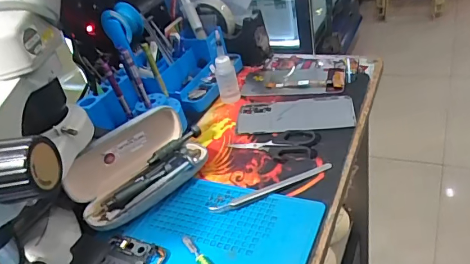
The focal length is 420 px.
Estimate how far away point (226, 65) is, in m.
0.615
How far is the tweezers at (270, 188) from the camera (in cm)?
47.7
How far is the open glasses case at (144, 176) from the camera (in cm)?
50.0
